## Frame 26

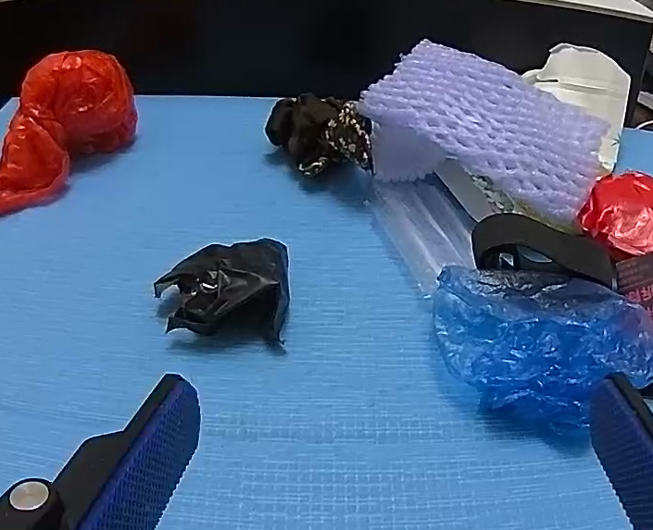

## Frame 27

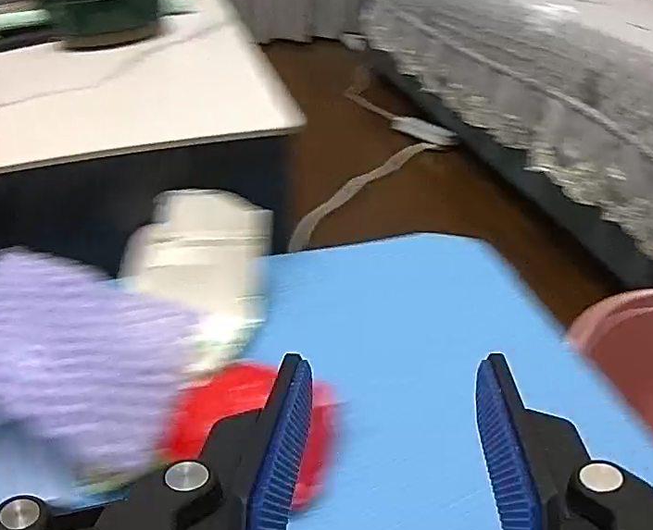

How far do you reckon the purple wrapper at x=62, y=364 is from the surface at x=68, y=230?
137 mm.

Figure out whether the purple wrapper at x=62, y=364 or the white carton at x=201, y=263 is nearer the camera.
The purple wrapper.

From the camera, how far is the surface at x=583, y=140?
801 mm.

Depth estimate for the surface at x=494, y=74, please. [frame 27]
1017 mm.

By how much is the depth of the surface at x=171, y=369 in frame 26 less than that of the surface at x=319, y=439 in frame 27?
41 mm.

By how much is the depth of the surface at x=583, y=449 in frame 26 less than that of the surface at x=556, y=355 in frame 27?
138 mm.

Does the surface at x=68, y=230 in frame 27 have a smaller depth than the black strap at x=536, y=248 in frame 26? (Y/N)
N.

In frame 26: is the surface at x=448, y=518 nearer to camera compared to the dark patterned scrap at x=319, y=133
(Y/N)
Y.

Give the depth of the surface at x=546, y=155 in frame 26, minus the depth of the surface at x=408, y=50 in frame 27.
-1103 mm.

